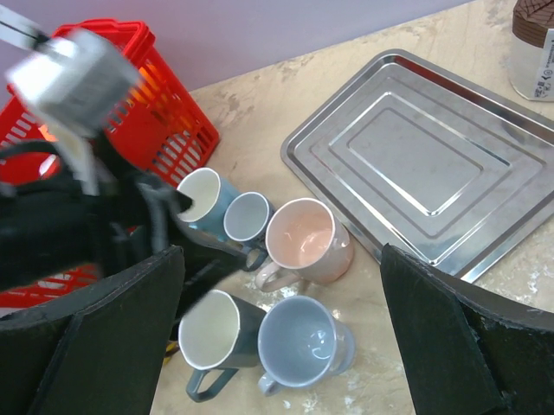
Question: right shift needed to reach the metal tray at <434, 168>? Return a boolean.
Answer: True

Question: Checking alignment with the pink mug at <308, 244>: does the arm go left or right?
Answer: Right.

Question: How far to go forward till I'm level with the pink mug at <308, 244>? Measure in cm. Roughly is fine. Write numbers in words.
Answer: Nineteen centimetres.

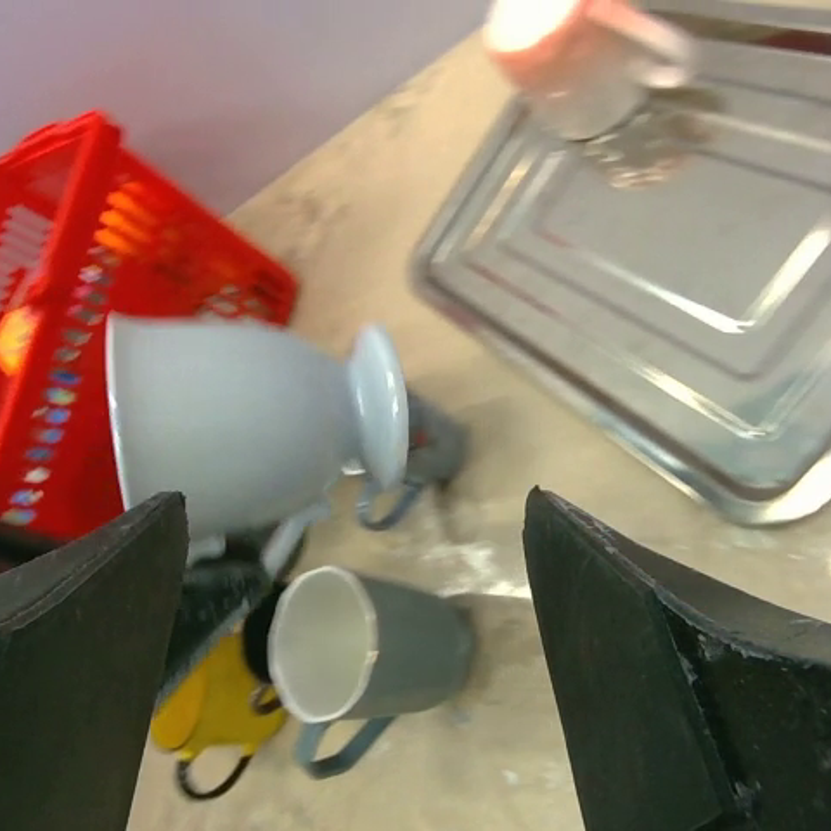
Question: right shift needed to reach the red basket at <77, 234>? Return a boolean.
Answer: False

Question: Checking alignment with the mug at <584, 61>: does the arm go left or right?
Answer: Right.

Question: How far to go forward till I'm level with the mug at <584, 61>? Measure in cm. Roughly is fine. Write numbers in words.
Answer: Thirty-six centimetres.

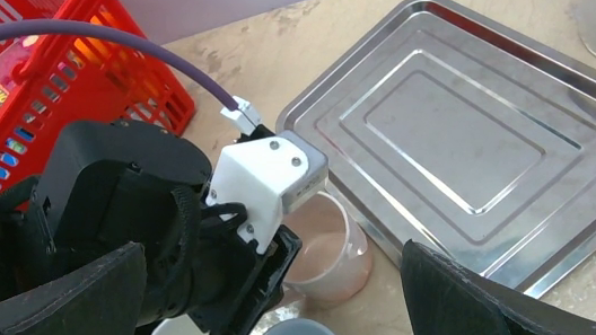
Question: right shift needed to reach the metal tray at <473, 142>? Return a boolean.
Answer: True

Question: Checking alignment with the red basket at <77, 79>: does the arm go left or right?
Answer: Left.

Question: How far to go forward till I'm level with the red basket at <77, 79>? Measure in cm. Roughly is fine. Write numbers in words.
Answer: Thirty-three centimetres.

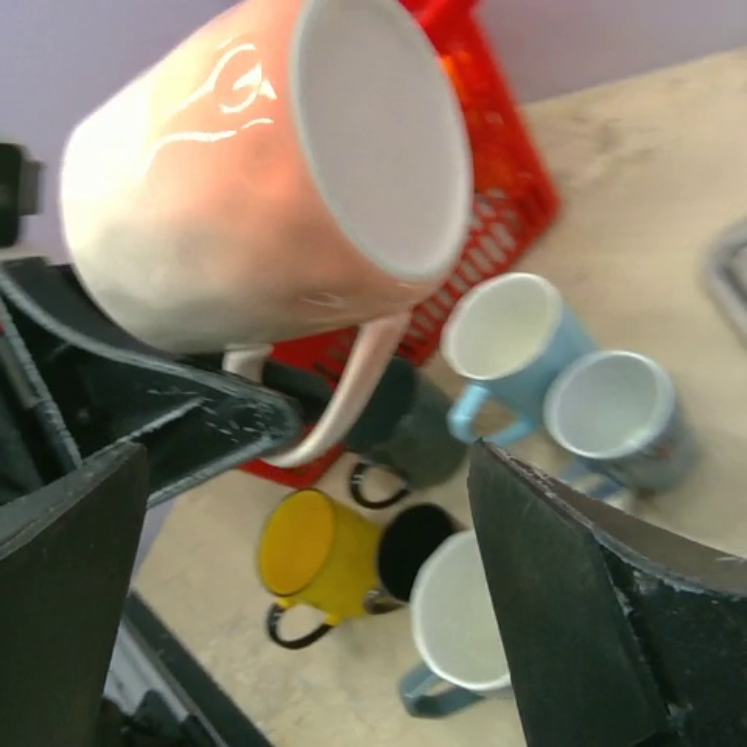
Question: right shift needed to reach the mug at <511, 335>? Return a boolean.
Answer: True

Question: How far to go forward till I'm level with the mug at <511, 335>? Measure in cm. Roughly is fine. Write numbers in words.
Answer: Twenty-three centimetres.

